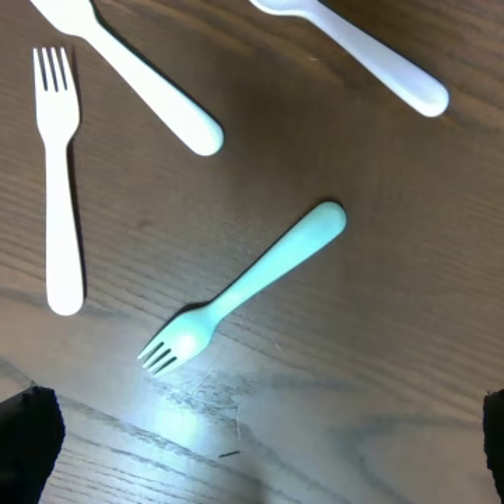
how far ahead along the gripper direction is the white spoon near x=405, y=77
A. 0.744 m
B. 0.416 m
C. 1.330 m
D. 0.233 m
D
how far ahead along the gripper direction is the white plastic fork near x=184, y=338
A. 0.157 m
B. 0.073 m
A
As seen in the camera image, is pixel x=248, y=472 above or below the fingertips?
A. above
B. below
B
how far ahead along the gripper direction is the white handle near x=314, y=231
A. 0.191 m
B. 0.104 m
A
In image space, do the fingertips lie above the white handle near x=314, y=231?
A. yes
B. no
B
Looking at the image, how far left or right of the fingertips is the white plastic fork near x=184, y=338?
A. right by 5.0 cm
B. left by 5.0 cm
B
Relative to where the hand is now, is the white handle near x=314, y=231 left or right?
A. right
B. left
A
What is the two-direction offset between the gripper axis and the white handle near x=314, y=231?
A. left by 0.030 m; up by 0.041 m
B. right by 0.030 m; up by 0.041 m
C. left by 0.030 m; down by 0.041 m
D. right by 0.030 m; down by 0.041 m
D
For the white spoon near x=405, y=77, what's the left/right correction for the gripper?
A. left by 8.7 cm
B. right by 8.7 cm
B
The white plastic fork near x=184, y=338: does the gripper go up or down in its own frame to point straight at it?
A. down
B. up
A
